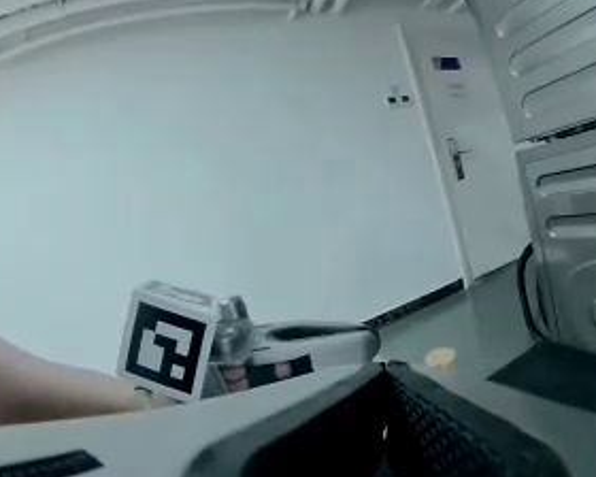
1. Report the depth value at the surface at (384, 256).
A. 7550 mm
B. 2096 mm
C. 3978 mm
B
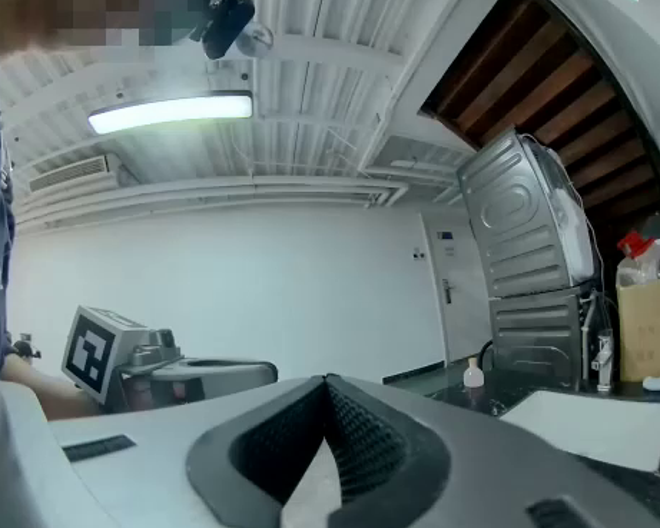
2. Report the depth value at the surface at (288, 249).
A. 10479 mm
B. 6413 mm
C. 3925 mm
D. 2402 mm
D
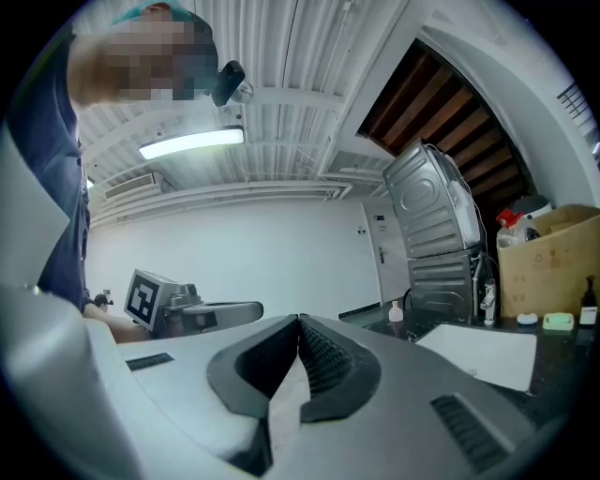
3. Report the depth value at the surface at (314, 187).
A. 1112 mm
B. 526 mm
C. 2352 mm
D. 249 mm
C
